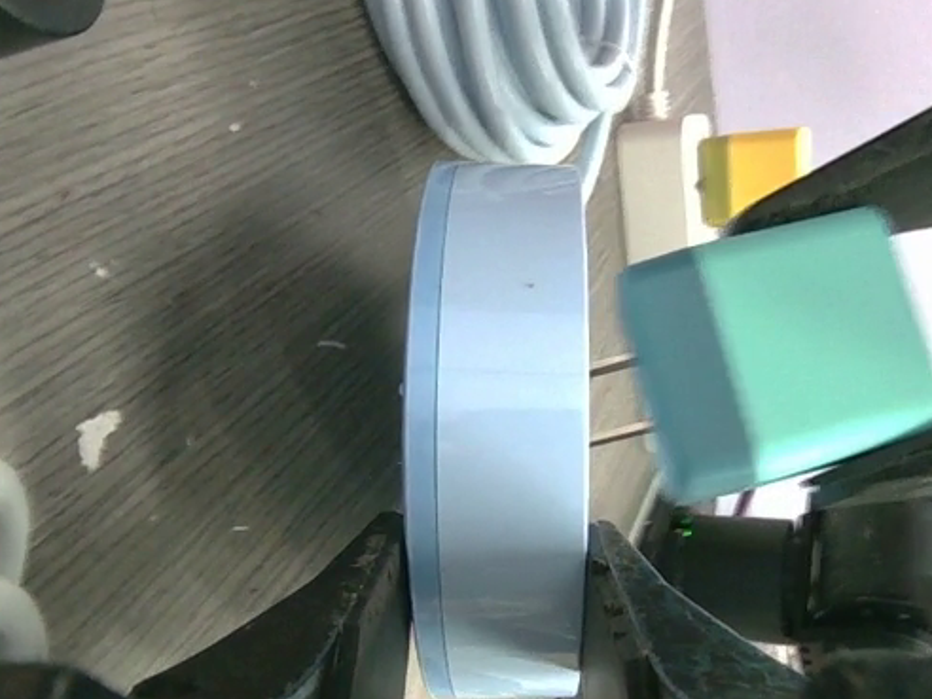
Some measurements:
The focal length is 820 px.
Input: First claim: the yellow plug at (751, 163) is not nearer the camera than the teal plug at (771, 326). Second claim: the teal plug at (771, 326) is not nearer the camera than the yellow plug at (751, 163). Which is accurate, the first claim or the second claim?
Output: the first claim
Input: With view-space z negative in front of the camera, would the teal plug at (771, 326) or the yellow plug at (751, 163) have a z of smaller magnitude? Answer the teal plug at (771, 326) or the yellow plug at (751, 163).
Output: the teal plug
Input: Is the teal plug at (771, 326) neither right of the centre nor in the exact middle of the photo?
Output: no
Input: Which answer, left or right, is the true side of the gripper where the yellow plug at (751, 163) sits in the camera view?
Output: right
